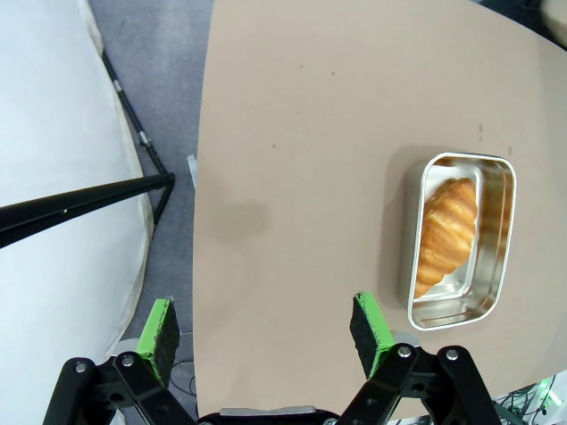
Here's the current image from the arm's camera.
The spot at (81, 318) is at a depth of 717 millimeters.
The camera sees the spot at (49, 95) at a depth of 656 millimeters.
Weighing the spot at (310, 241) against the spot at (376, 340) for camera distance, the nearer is the spot at (376, 340).
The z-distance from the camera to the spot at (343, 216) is 337 millimeters.
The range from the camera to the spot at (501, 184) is 308 millimeters.
